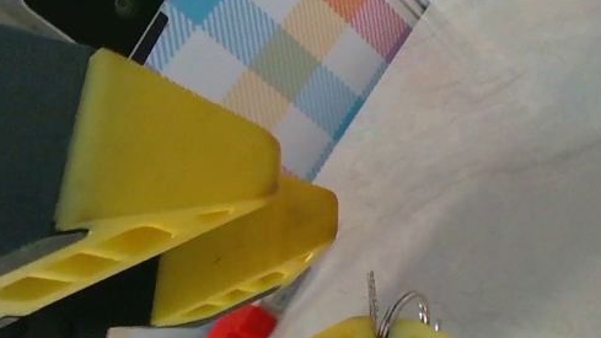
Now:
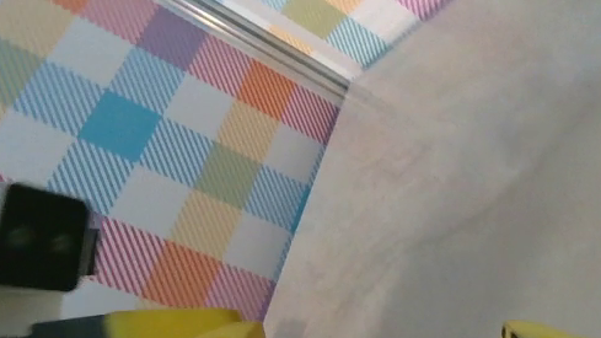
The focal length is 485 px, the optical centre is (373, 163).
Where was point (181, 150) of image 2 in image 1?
[245, 25]
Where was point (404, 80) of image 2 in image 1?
[501, 6]
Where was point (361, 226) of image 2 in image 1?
[422, 143]
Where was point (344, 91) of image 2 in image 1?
[421, 10]
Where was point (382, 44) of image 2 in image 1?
out of view
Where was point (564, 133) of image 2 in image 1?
out of view
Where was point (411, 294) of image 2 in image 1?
[472, 217]
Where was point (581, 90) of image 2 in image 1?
out of view
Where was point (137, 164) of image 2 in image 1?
[199, 27]
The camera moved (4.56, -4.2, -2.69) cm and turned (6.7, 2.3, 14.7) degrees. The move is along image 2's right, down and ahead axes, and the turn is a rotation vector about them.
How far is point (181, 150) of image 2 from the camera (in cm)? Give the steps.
Match in image 1: (245, 25)
Lens distortion: small
With the camera's turn undone = (245, 25) rotated by (-6.7, -2.3, -14.7) degrees = (204, 121)
Parallax in y = 121 − 150 = -29 px
Pixels from centre = 121 − 163 = -42 px
Depth = (focal length × move down − pixels from centre × move ahead) / parallax = (485 × (-4.2) − (-42) × (-2.69)) / (-29) = (-2037 − 112.98) / (-29) = -2149.98 / (-29) = 74.1 cm
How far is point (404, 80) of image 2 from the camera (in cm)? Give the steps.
Match in image 1: (501, 6)
Lens distortion: small
With the camera's turn undone = (501, 6) rotated by (-6.7, -2.3, -14.7) degrees = (442, 44)
Parallax in x = 442 − 404 = 38 px
Pixels from centre = 442 − 373 = 69 px
Depth = (focal length × move right − pixels from centre × move ahead) / parallax = (485 × 4.56 − 69 × (-2.69)) / 38 = (2211.6 − (-185.61)) / 38 = 2397.21 / 38 = 63.1 cm
